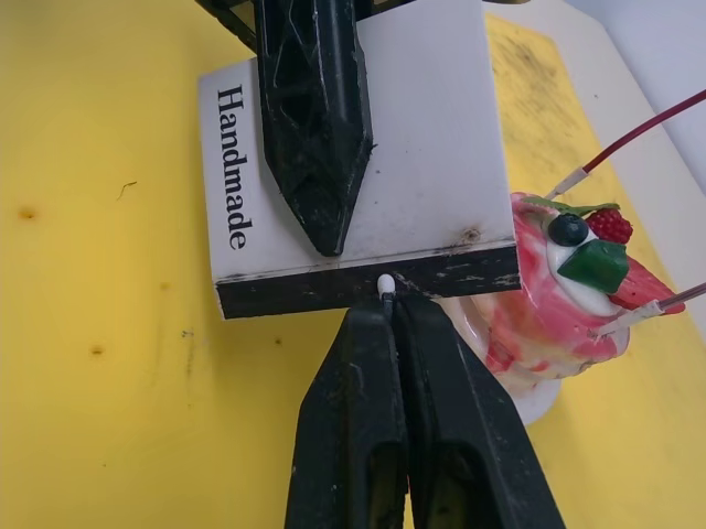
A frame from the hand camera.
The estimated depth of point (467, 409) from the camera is 6.4 cm.
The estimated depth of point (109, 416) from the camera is 14.1 cm.
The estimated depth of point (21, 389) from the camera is 13.3 cm.
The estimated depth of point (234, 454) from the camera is 15.5 cm.
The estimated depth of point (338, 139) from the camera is 10.2 cm.
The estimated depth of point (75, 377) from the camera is 14.1 cm.
